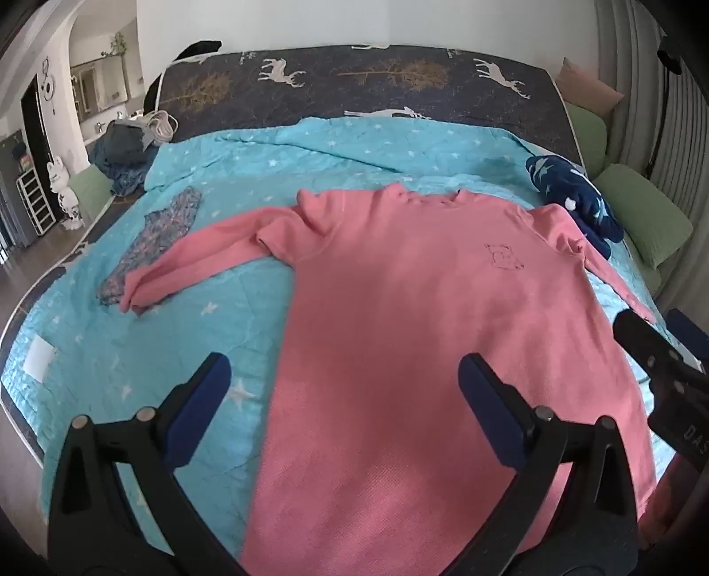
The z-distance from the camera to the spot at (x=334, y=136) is 81.8 cm.
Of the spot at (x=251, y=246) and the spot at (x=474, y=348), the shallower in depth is the spot at (x=474, y=348).
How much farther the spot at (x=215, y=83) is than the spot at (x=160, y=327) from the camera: 66.9 cm.
